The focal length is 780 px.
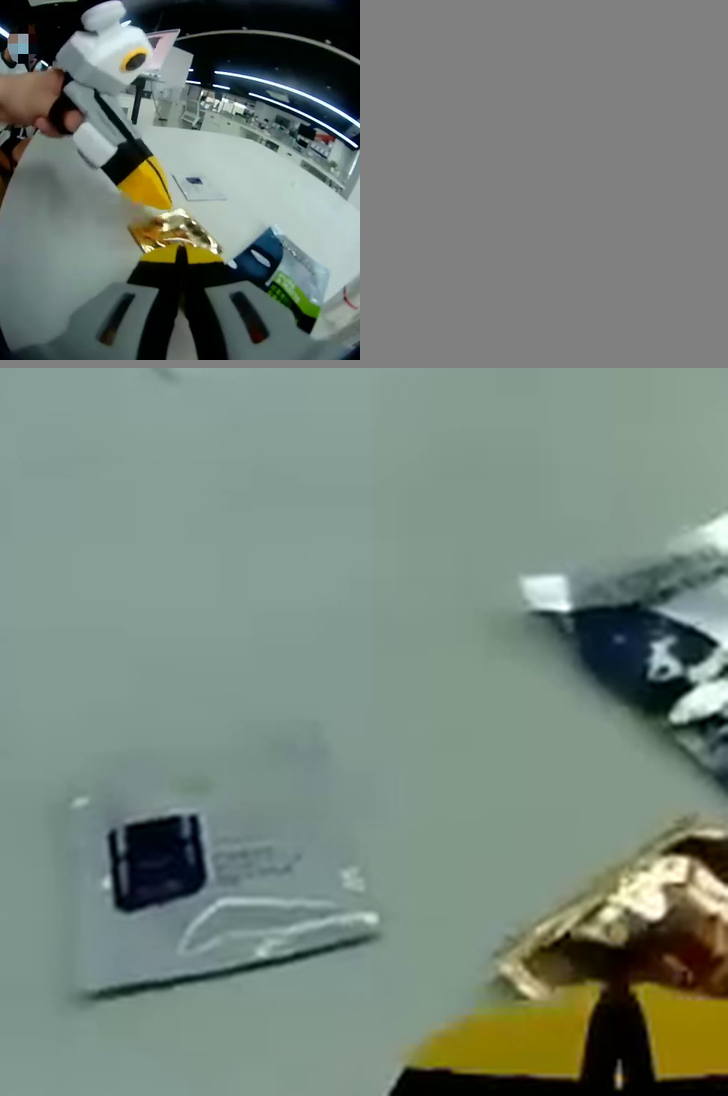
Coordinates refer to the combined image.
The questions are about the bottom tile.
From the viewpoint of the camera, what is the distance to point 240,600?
0.25m

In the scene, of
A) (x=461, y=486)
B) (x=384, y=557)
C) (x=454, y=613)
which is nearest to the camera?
(x=454, y=613)

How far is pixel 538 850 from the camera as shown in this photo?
170 mm

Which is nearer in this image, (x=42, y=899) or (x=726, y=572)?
(x=42, y=899)

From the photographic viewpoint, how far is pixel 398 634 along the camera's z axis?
230mm

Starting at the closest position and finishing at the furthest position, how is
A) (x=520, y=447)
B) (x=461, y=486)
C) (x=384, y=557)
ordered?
(x=384, y=557) → (x=461, y=486) → (x=520, y=447)

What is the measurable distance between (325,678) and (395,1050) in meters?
0.11

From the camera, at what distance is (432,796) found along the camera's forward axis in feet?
0.60

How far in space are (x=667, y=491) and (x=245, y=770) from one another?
8.70 inches

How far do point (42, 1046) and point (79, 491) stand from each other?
240mm

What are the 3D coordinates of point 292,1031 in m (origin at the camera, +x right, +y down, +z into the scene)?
(-0.017, 0.057, 0.142)

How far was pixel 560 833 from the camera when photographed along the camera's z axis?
6.80 inches

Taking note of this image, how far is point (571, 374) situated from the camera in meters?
0.42

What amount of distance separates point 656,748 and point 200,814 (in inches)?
4.53

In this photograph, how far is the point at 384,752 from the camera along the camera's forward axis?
19.5 centimetres

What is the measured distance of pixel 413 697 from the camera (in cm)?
21.0

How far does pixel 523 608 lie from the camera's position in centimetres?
23.8

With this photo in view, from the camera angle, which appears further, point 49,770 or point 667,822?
point 49,770

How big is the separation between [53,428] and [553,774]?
0.33 metres

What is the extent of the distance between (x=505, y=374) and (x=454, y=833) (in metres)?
0.34

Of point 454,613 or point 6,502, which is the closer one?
point 454,613

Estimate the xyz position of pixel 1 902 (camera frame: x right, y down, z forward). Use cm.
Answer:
(-8.6, 4.0, 16.4)

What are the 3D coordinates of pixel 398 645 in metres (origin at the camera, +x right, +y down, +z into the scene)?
(0.010, -0.025, 0.227)
